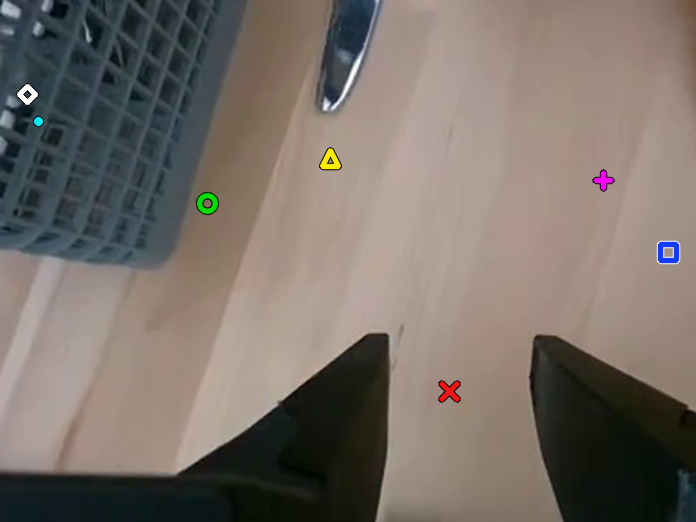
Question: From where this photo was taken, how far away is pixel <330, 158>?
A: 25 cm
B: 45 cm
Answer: A

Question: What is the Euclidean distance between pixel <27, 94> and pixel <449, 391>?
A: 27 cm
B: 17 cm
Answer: B

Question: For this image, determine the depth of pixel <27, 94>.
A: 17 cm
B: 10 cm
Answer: A

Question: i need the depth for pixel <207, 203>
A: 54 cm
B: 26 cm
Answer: B

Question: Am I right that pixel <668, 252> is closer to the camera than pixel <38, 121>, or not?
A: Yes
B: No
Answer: B

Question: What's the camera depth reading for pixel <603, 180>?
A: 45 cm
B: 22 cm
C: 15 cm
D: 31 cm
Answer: B

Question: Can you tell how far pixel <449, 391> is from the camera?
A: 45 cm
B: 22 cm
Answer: B

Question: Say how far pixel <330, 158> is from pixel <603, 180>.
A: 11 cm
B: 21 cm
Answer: A

